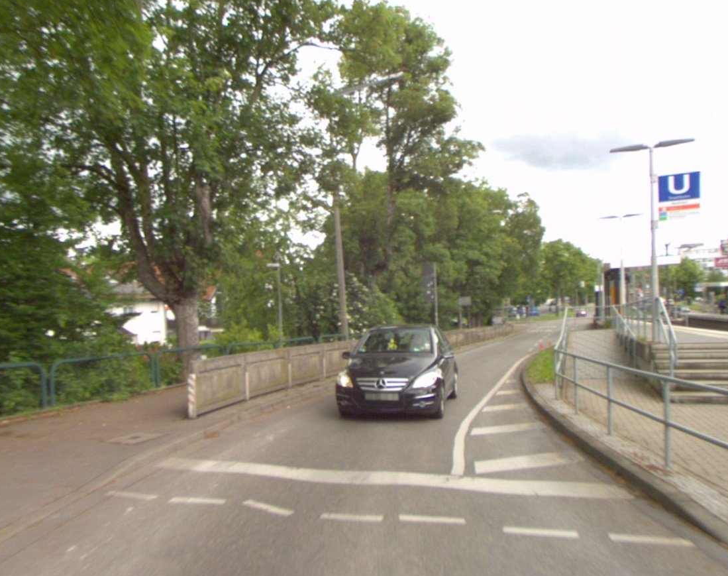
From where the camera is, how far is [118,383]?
11.0 m

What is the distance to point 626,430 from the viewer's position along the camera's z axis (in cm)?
884

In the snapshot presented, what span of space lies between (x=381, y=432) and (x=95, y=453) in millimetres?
4185

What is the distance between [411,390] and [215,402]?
3.35 metres

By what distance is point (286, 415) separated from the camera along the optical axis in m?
11.0

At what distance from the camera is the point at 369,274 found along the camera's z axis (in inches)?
1137

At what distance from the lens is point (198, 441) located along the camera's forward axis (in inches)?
320

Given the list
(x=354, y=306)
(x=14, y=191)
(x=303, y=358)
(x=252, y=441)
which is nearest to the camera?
(x=252, y=441)

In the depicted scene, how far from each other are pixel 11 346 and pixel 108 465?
509 cm

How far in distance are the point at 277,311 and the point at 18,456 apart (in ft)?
62.5

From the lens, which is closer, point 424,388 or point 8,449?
point 8,449

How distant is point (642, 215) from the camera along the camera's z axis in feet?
72.2

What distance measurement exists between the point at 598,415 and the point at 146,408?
25.5ft

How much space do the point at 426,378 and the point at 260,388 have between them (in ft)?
10.9

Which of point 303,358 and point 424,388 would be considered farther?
point 303,358

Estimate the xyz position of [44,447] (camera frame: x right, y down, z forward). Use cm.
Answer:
(-427, 210, 736)

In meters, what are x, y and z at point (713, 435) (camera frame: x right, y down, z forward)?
(4.38, 1.91, 8.30)

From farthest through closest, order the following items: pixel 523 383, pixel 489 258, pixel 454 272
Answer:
pixel 489 258 → pixel 454 272 → pixel 523 383

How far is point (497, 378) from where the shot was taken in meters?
17.4

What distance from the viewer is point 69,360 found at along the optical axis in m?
10.6

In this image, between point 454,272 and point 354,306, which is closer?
point 354,306

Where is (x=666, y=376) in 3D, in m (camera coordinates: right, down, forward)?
(5.23, 1.60, 11.44)

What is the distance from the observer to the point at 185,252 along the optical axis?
14.4m
